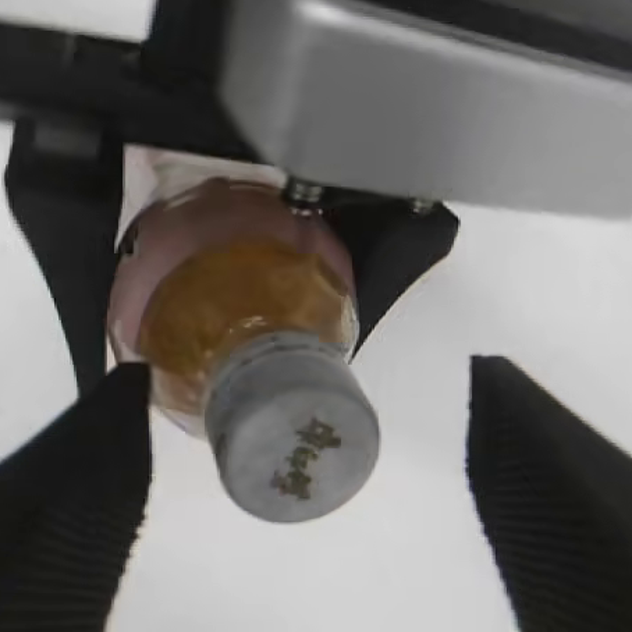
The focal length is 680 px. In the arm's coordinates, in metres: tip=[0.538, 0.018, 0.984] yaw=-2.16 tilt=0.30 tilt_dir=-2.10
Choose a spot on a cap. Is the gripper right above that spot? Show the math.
Cap: at (293, 444)
Going straight down, the gripper lands at: (315, 415)
Offset right in the picture ~ -0.005 m
Offset up in the picture ~ -0.003 m
Picture right, in the arm's axes = (cos(yaw), sin(yaw)) = (cos(-2.16), sin(-2.16)) = (-0.556, -0.831)
Picture up, in the arm's axes = (-sin(yaw), cos(yaw)) = (0.831, -0.556)
Move = offset right * picture right + offset up * picture up = -0.005 * (-0.556, -0.831) + (-0.003) * (0.831, -0.556) = (0.000, 0.006) m
Target = tip + move = (0.538, 0.018) + (0.000, 0.006) = (0.538, 0.024) m
Length of the move = sqrt(0.000**2 + 0.006**2) = 0.006 m
Lined up (within 0.02 m)? 0.006 < 0.02, so yes
